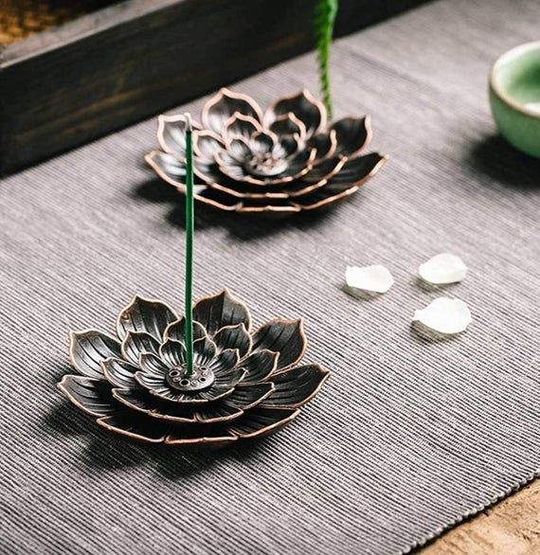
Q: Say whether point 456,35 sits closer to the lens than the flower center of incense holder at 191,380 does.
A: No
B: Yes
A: A
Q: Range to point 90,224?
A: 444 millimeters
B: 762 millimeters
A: B
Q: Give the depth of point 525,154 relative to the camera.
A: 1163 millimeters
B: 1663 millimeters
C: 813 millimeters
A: C
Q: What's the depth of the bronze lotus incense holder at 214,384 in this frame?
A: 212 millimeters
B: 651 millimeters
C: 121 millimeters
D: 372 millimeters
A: B
